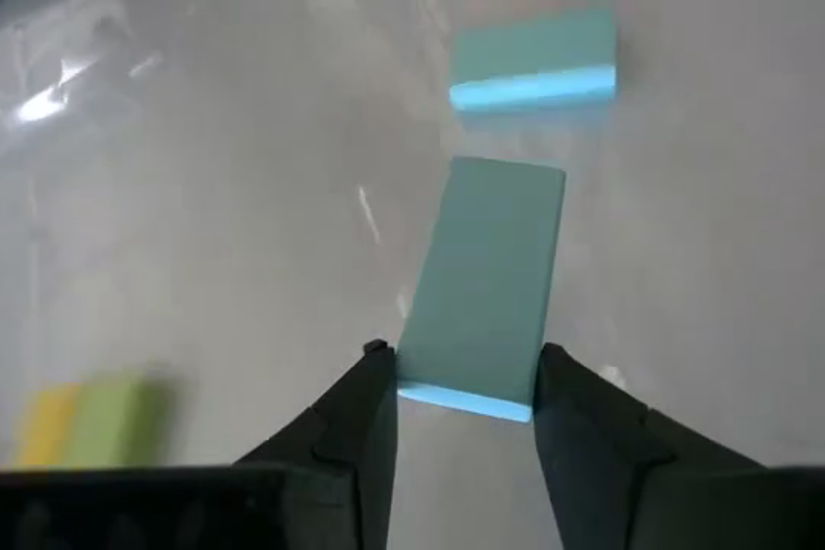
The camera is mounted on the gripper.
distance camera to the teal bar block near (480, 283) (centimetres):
11.0
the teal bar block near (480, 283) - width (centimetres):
2.9
